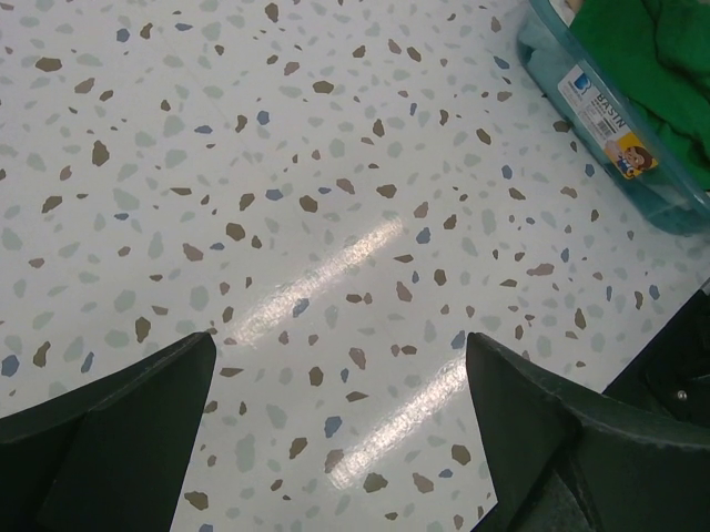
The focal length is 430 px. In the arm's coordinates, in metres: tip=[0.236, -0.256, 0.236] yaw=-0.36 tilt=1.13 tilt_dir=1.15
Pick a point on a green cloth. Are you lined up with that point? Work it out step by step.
Green cloth: at (617, 32)
Spot straight below the gripper: (309, 374)
Error right in the picture ≈ 0.281 m
Error up in the picture ≈ 0.319 m
Picture right, in the arm's axes = (cos(yaw), sin(yaw)) = (cos(-0.36), sin(-0.36)) = (0.936, -0.352)
Picture up, in the arm's axes = (-sin(yaw), cos(yaw)) = (0.352, 0.936)
Move = error right × picture right + error up × picture up = 0.281 × (0.936, -0.352) + 0.319 × (0.352, 0.936) = (0.375, 0.200) m
New position = tip + move = (0.236, -0.256) + (0.375, 0.200) = (0.611, -0.056) m
Distance to move = √(0.375² + 0.200²) = 0.425 m
Lined up (within 0.02 m)? 0.425 ≥ 0.02, so no
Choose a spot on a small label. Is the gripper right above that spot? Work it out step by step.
Small label: at (605, 124)
Spot straight below the gripper: (309, 374)
Error right in the picture ≈ 0.278 m
Error up in the picture ≈ 0.238 m
Picture right, in the arm's axes = (cos(yaw), sin(yaw)) = (cos(-0.36), sin(-0.36)) = (0.936, -0.352)
Picture up, in the arm's axes = (-sin(yaw), cos(yaw)) = (0.352, 0.936)
Move = error right × picture right + error up × picture up = 0.278 × (0.936, -0.352) + 0.238 × (0.352, 0.936) = (0.344, 0.125) m
New position = tip + move = (0.236, -0.256) + (0.344, 0.125) = (0.580, -0.131) m
Distance to move = √(0.344² + 0.125²) = 0.366 m
Lined up (within 0.02 m)? 0.366 ≥ 0.02, so no
